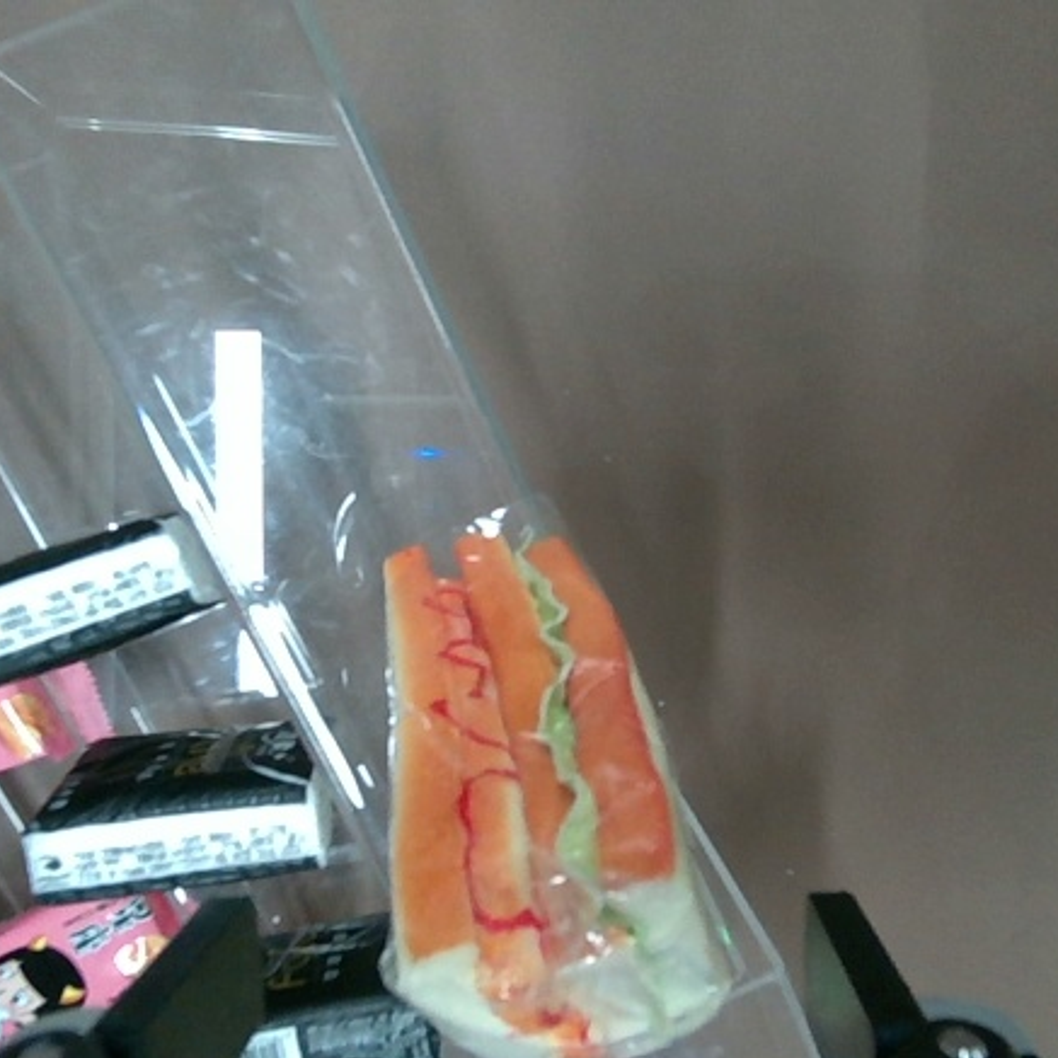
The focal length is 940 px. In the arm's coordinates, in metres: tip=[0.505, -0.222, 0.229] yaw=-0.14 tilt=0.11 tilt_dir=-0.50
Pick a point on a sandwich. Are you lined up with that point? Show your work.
Sandwich: pixel (533, 814)
Spot straight below the gripper: (540, 902)
Offset right in the image ≈ -0.001 m
Offset up in the image ≈ 0.014 m
Image right, in the arm's axes = (cos(yaw), sin(yaw)) = (cos(-0.14), sin(-0.14)) = (0.990, -0.140)
Image up, in the arm's axes = (-sin(yaw), cos(yaw)) = (0.140, 0.990)
Move = offset right · image right + offset up · image up = -0.001 · (0.990, -0.140) + 0.014 · (0.140, 0.990) = (0.001, 0.014) m
New position = tip + move = (0.505, -0.222) + (0.001, 0.014) = (0.506, -0.208) m
Distance to move = √(0.001² + 0.014²) = 0.014 m
Lined up (within 0.02 m)? 0.014 < 0.02, so yes
